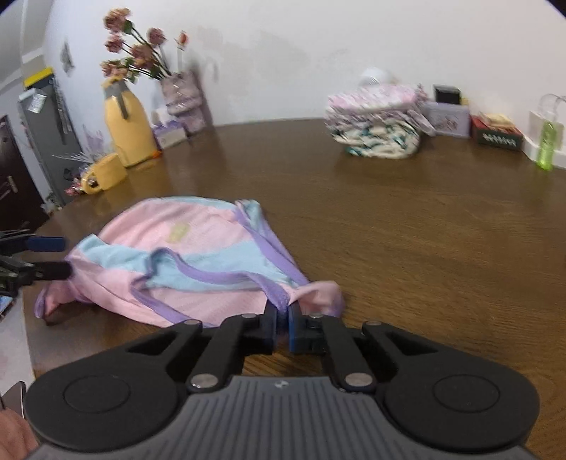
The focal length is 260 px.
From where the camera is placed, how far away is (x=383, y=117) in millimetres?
356

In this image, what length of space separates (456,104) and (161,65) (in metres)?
0.890

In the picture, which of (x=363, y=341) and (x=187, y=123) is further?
(x=187, y=123)

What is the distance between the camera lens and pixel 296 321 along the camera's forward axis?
0.341 ft

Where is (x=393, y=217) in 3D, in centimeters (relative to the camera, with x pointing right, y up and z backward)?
(11.8, 2.5, -26.4)

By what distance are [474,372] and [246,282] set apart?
0.181 metres

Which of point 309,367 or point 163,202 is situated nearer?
point 309,367

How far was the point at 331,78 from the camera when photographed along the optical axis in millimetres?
564

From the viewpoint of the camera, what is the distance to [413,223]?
0.249m

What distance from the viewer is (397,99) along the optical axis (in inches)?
12.82

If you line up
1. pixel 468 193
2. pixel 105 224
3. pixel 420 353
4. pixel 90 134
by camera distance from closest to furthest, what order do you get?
pixel 420 353 → pixel 468 193 → pixel 105 224 → pixel 90 134

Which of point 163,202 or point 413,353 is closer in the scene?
point 413,353

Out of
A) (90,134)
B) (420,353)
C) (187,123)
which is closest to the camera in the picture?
(420,353)

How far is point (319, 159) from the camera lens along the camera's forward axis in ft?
1.383

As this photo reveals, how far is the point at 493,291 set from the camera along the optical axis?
6.40 inches

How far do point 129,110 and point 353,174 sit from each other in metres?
0.706

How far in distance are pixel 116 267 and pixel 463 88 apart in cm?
70.0

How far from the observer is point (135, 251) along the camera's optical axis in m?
0.293

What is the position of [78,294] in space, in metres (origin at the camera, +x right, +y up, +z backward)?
(-0.255, -0.068, -0.252)

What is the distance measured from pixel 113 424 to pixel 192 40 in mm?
1018

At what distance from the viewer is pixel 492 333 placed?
5.43 inches

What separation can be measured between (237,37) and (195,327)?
32.66 inches

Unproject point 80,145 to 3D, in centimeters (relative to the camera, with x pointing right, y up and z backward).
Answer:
(-225.4, 104.9, -215.1)
